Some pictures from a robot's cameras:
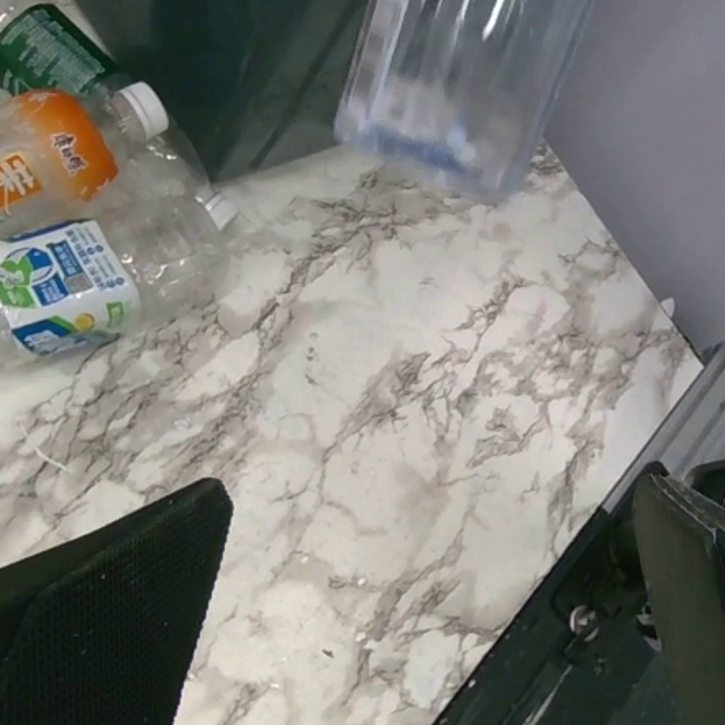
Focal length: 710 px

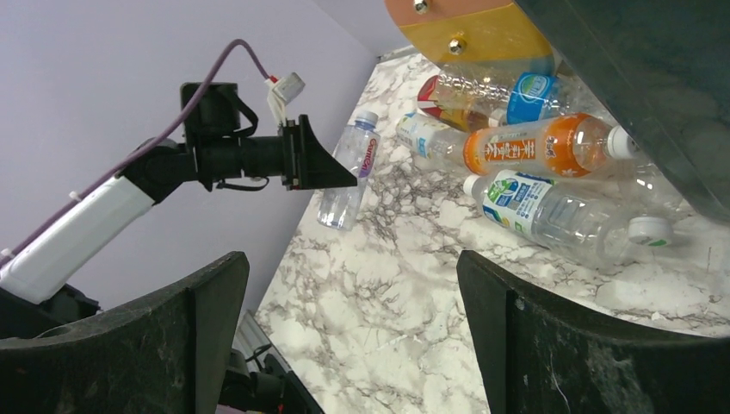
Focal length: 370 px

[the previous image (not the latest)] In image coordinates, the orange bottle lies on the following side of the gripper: left.
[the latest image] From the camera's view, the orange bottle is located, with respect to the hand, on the right.
